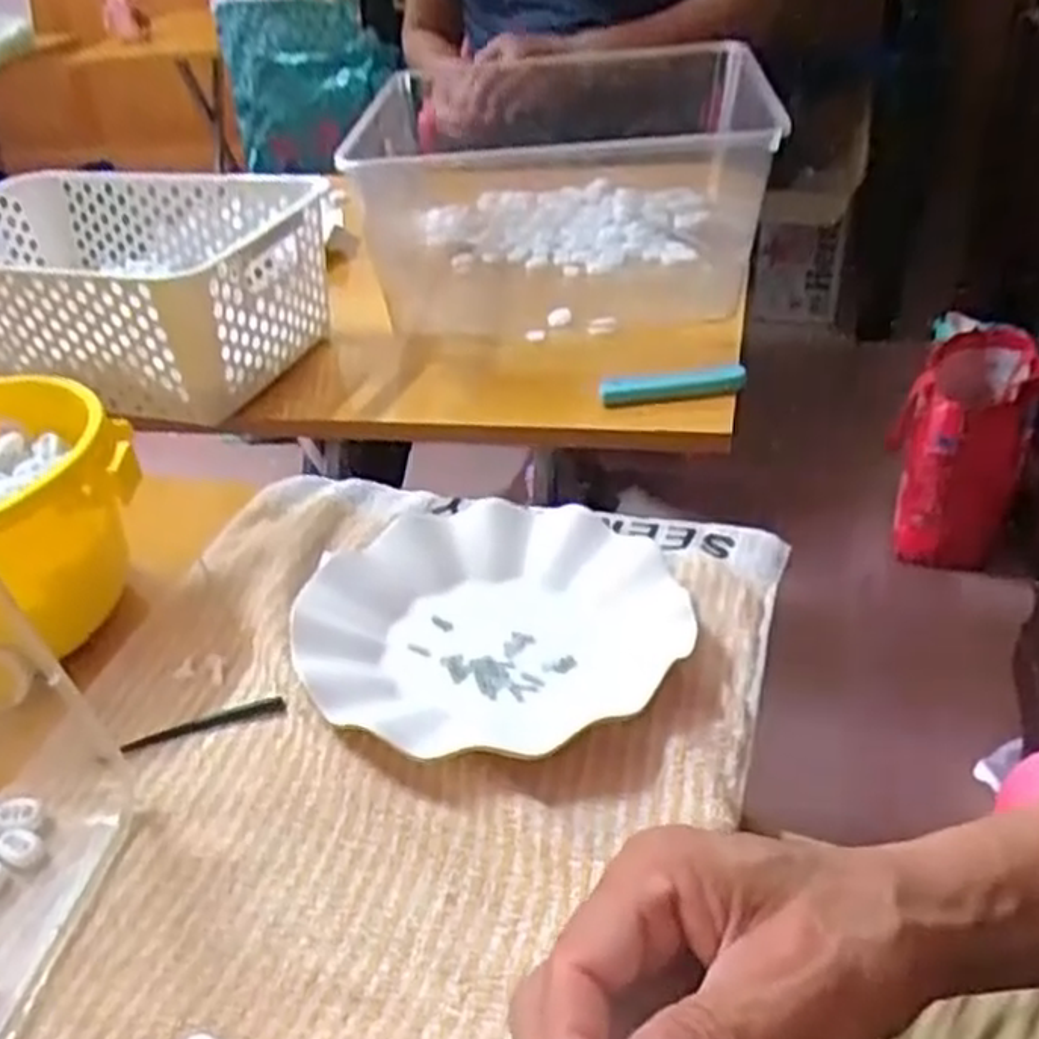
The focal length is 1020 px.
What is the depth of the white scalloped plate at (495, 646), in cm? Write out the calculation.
Endpoints: (289, 628), (698, 628)
Real size ≈ 19.9 cm
Size in pixels = 698 - 289 = 409 px
Distance from the camera = focal length * real size / size in pixels = 1020 * 19.9 / 409 = 49.6 cm
